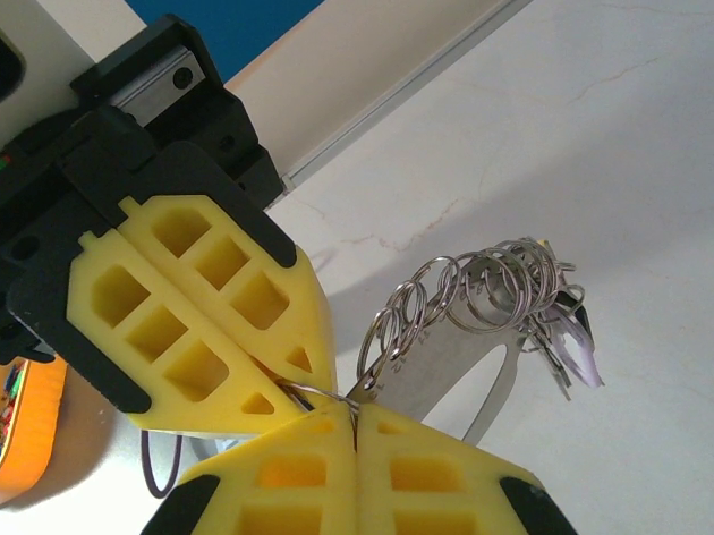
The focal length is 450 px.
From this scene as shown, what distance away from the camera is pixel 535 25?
56.2cm

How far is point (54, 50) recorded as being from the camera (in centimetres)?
10.2

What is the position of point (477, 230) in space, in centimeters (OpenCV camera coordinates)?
(12.2, -3.7, 45.3)

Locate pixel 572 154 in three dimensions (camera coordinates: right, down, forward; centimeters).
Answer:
(21.7, -11.3, 44.6)

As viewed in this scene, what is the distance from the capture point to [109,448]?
536mm

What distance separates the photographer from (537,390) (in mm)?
355

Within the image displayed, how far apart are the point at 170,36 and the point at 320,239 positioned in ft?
1.422

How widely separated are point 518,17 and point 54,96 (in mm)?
625

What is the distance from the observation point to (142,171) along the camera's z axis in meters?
0.099

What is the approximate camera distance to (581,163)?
0.437 metres

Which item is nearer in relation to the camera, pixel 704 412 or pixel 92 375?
pixel 92 375

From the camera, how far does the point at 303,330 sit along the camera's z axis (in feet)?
0.320

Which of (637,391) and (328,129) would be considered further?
(328,129)

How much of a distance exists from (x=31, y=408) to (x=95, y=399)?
0.073 meters

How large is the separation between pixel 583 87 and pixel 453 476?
52.3 cm

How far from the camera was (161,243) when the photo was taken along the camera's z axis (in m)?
0.097

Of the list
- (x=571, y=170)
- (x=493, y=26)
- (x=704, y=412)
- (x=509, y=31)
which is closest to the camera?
(x=704, y=412)

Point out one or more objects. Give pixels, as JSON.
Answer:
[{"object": "keyring", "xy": [315, 395]}]
